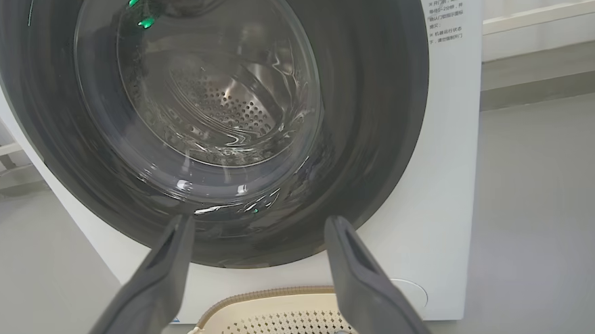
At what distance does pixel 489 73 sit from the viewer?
1.15 m

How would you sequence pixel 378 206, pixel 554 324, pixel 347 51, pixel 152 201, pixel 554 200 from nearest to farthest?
pixel 347 51
pixel 378 206
pixel 152 201
pixel 554 324
pixel 554 200

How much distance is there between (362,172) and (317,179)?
0.05 meters

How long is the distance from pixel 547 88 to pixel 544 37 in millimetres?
232

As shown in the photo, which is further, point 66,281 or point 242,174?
point 66,281

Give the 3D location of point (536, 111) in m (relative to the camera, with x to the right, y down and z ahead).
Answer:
(0.659, -0.153, 1.010)

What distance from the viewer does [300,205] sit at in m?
0.40

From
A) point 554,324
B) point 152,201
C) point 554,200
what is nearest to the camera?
point 152,201

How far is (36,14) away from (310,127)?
0.31m

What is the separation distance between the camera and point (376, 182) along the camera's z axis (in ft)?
1.15

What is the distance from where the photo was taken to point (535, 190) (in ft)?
2.51

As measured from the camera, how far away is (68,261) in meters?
0.89

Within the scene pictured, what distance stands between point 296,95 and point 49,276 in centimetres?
93.3

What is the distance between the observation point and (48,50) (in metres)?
0.33

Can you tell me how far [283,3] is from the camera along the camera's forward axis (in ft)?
0.98

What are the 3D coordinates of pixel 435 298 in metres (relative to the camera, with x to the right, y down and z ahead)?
(0.198, 0.190, 0.509)

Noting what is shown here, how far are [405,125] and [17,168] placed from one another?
5.199ft

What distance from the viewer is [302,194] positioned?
392mm

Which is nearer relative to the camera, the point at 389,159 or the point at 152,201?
the point at 389,159

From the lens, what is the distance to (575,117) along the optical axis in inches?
37.44

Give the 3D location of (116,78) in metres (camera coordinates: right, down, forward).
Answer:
(-0.218, -0.108, 0.378)

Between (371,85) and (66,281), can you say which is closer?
(371,85)

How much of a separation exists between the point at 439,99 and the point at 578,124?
811mm
